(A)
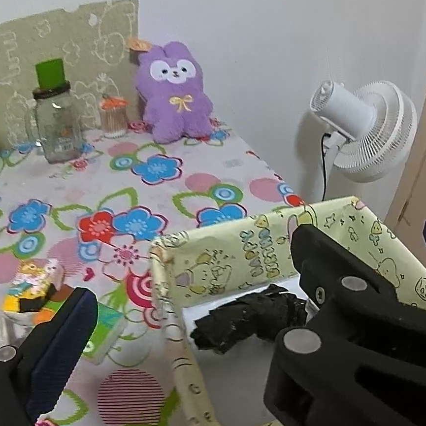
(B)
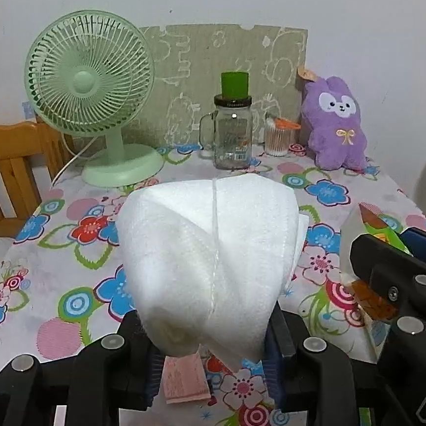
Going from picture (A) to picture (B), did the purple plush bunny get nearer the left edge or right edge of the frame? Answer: right edge
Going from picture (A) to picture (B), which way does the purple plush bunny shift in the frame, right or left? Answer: right
